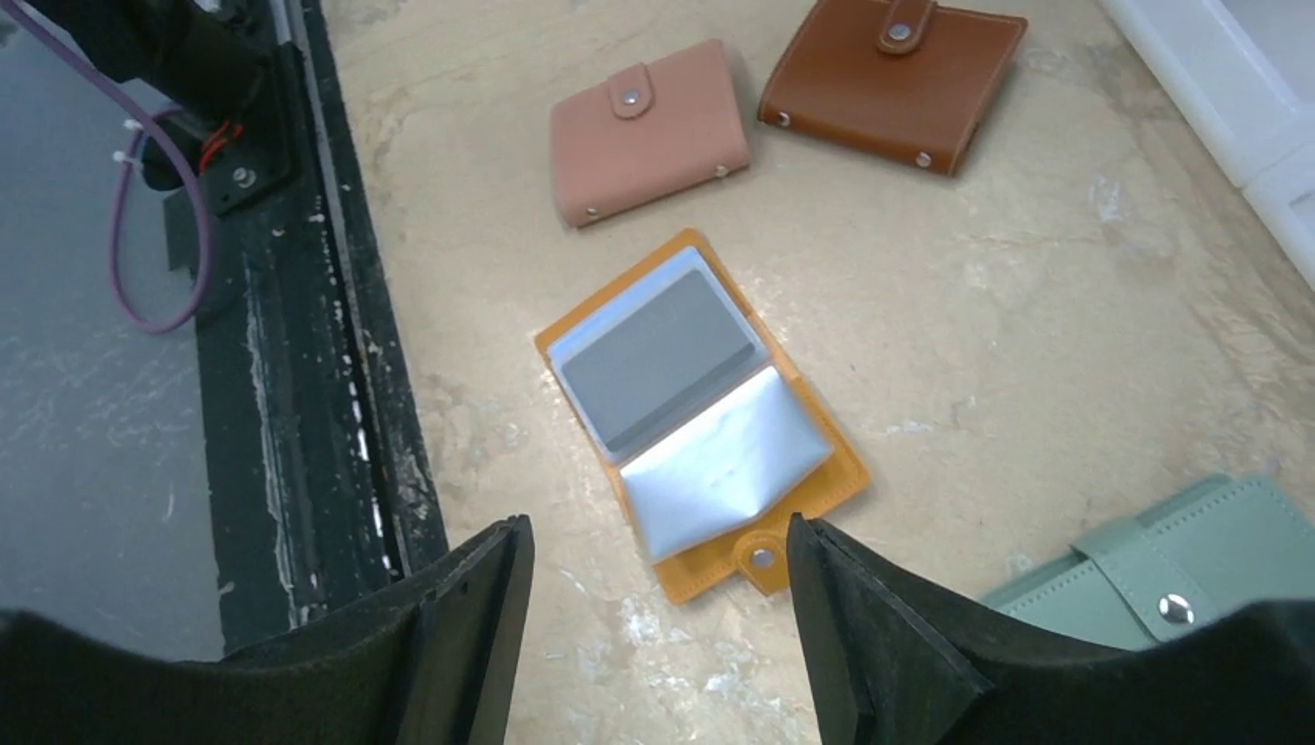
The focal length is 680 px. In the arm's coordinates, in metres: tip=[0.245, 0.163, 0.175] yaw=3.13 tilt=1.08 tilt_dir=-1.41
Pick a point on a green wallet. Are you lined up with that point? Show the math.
Green wallet: at (1194, 567)
Spot straight below the gripper: (764, 571)
Gap right in the picture ≈ 0.148 m
Gap up in the picture ≈ -0.003 m
Picture right, in the arm's axes = (cos(yaw), sin(yaw)) = (cos(3.13), sin(3.13)) = (-1.000, 0.012)
Picture up, in the arm's axes = (-sin(yaw), cos(yaw)) = (-0.012, -1.000)
Move = gap right · picture right + gap up · picture up = 0.148 · (-1.000, 0.012) + (-0.003) · (-0.012, -1.000) = (-0.148, 0.005) m
Target = tip + move = (0.245, 0.163) + (-0.148, 0.005) = (0.097, 0.168) m
Distance to move = √((-0.148)² + 0.005²) = 0.148 m
Lined up (within 0.02 m)? 0.148 ≥ 0.02, so no
